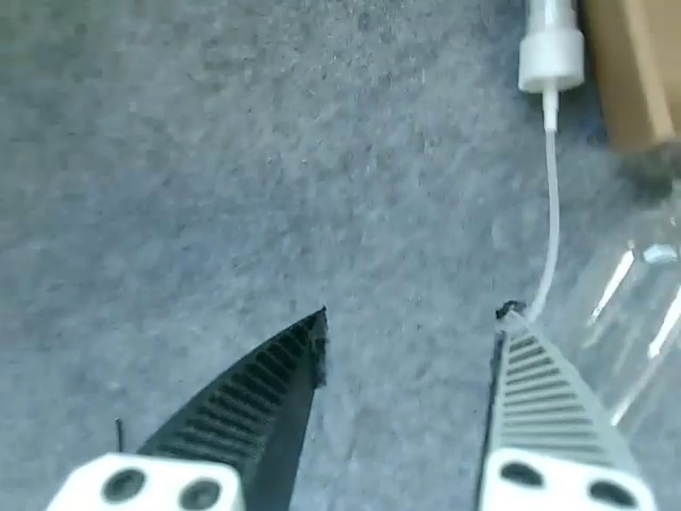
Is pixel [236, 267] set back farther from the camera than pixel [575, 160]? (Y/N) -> Y
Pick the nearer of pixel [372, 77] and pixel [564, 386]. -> I'd say pixel [564, 386].
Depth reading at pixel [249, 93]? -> It's 21.2 centimetres away.
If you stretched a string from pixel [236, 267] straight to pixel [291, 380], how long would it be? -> Straight line: 12.8 centimetres.
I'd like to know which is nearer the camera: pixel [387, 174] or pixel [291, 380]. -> Should be pixel [291, 380].
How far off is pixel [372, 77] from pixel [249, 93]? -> Around 5.5 centimetres, point to point.
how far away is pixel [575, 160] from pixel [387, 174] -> 7.5 centimetres or so.
